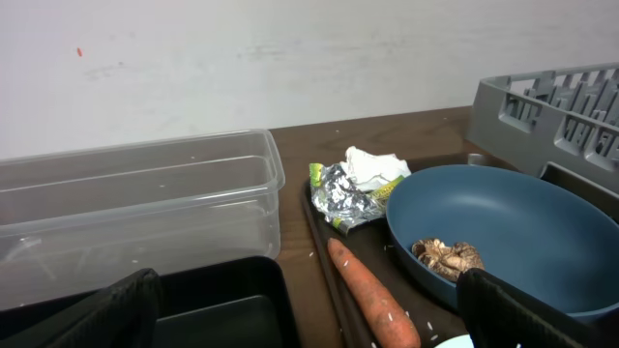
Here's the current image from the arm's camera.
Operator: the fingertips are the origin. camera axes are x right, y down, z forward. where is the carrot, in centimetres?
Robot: (6.0, 7.8, 12.8)
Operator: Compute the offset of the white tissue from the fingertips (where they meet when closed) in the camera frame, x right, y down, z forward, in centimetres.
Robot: (8.2, -3.9, 32.3)
